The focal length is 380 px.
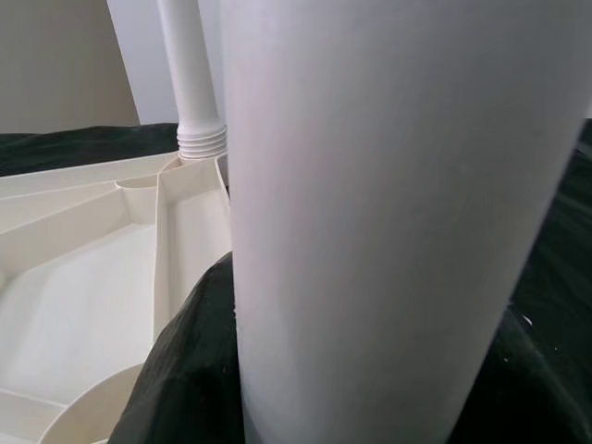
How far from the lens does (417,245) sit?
50 millimetres

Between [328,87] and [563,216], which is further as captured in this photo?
[563,216]

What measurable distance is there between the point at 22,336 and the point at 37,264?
3.28 inches

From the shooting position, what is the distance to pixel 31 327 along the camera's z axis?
24.9 centimetres

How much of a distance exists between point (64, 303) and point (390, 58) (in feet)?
0.980

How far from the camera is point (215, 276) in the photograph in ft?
0.233

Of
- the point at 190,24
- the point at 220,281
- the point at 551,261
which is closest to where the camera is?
the point at 220,281

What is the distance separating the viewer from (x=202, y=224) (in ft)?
1.045

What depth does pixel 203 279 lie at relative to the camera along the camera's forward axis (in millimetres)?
71

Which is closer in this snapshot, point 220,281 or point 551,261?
point 220,281

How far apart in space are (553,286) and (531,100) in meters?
0.244

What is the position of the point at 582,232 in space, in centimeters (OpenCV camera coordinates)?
(22.9, 1.1, 29.5)

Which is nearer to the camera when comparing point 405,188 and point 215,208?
point 405,188

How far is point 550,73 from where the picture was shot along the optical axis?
43mm

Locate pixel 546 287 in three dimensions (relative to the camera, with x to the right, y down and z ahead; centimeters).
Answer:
(16.0, 4.3, 23.6)

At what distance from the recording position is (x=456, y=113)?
0.141 feet

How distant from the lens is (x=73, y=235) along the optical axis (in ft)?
1.053

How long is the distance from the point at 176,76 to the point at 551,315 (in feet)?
1.228

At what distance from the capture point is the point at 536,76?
4.3 cm

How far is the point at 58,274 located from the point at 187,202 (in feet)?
0.400

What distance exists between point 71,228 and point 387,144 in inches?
13.45

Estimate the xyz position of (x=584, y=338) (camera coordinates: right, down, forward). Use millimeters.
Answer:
(155, 64, 199)

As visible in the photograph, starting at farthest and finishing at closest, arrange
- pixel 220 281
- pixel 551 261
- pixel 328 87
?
1. pixel 551 261
2. pixel 220 281
3. pixel 328 87
